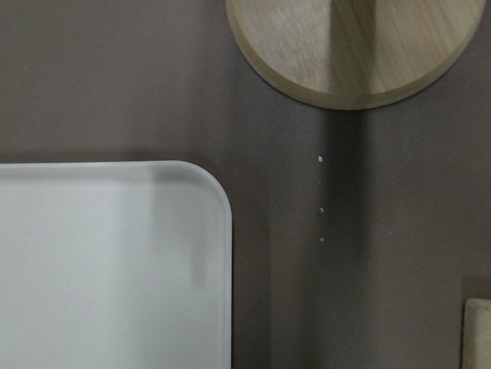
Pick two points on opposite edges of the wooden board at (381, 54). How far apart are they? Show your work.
Physical size ≈ 12.2 cm
Endpoints: (244, 54), (460, 54)
Apparent size = 460 - 244 = 216 px
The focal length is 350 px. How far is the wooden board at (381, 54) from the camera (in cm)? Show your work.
Depth = focal length × physical size / apparent size = 350 × 12.2 / 216 = 19.8 cm
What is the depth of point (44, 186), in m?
0.232
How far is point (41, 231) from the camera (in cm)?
23.0
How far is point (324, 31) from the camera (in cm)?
20.3
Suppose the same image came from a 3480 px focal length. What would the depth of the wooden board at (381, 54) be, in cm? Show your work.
Depth = focal length × physical size / apparent size = 3480 × 12.2 / 216 = 196.6 cm
